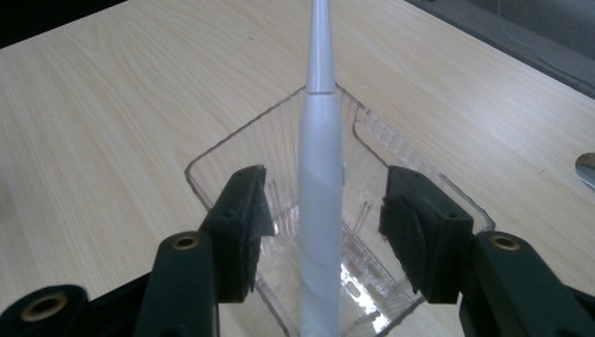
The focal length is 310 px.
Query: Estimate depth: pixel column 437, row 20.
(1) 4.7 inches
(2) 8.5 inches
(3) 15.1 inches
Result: 3
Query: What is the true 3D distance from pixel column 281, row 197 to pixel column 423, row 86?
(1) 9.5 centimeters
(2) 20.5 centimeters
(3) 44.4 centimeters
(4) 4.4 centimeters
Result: 2
